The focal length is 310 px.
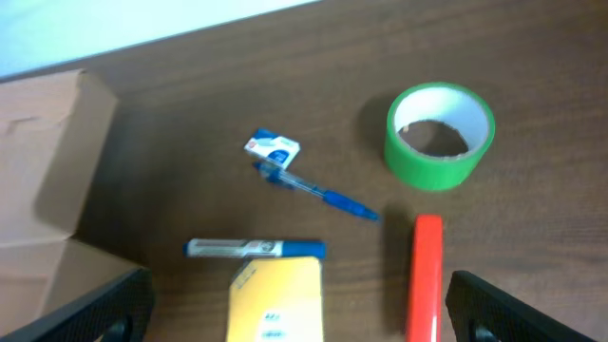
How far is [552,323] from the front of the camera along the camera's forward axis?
62 millimetres

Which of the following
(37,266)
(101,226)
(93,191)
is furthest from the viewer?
(93,191)

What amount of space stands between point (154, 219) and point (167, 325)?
0.111m

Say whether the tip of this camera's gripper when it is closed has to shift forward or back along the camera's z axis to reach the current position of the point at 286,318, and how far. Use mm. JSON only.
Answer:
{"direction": "forward", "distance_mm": 155}

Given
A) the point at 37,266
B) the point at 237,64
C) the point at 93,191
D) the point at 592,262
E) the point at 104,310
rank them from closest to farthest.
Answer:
the point at 104,310 → the point at 592,262 → the point at 37,266 → the point at 93,191 → the point at 237,64

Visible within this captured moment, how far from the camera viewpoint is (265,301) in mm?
259

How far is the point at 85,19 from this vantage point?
0.460m

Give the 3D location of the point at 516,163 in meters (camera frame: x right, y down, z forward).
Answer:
(0.205, -0.006, 0.291)

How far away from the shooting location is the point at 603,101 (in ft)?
1.005

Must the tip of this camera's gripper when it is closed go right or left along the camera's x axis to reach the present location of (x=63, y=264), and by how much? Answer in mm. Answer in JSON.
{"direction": "left", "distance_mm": 169}

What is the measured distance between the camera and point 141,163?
1.240 ft

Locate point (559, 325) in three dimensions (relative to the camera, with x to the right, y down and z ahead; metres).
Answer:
(0.053, 0.032, 0.062)

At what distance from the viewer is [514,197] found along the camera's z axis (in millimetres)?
277

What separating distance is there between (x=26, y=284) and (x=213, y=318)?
211 millimetres

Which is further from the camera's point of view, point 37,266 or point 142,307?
point 37,266

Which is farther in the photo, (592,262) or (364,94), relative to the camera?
(364,94)

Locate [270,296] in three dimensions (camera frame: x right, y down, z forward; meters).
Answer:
(-0.026, 0.107, 0.259)

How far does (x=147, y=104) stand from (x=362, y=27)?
0.317 metres

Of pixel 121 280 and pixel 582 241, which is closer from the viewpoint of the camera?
pixel 121 280

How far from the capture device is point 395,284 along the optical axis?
26.1 centimetres

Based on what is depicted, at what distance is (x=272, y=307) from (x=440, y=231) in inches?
5.86

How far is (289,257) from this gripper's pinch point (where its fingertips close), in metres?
0.184

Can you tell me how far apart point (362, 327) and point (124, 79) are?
46.9 centimetres

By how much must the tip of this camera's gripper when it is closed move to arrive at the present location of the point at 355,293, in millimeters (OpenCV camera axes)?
(47, 70, 169)

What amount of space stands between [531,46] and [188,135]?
1.386 feet

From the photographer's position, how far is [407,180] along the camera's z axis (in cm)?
29.7

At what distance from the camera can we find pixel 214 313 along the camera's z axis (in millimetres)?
276
